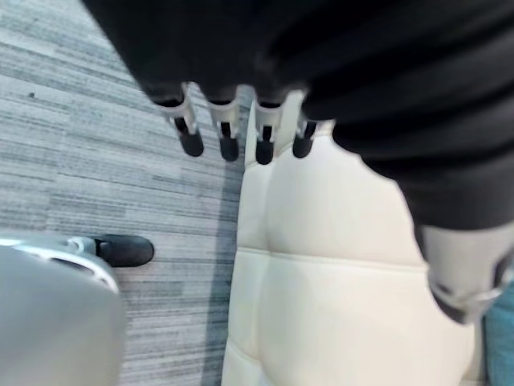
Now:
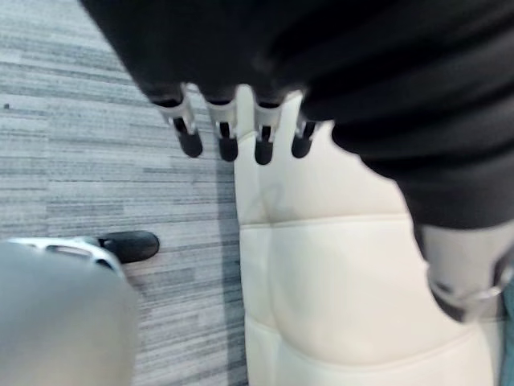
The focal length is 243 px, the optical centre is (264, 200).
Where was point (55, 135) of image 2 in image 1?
[73, 130]
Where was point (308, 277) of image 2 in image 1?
[301, 315]
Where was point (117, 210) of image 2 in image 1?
[119, 212]
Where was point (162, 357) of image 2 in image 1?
[135, 371]
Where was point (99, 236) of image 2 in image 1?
[96, 236]
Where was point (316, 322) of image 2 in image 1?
[302, 363]
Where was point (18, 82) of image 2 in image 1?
[47, 74]
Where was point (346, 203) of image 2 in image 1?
[348, 246]
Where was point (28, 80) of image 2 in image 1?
[58, 73]
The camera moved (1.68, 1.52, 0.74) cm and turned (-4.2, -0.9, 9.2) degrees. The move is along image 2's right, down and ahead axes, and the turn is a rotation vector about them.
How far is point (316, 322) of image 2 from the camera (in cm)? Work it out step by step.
Match in image 1: (302, 363)
Lens distortion: small
Corrected for the turn = (302, 363) rotated by (4.2, 0.9, -9.2) degrees = (327, 331)
Parallax in x = 327 - 316 = 11 px
Pixels from centre = 327 - 264 = 63 px
Depth = (focal length * move right - pixels from centre * move ahead) / parallax = (243 * 1.68 - 63 * 0.74) / 11 = (408.24 - 46.62) / 11 = 361.62 / 11 = 32.9 cm
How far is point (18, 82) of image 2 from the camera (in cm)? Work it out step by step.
Match in image 1: (47, 74)
Lens distortion: small
Corrected for the turn = (47, 74) rotated by (4.2, 0.9, -9.2) degrees = (27, 90)
Parallax in x = 27 - 18 = 9 px, too small to triangulate
Depth ~ 48.6 cm
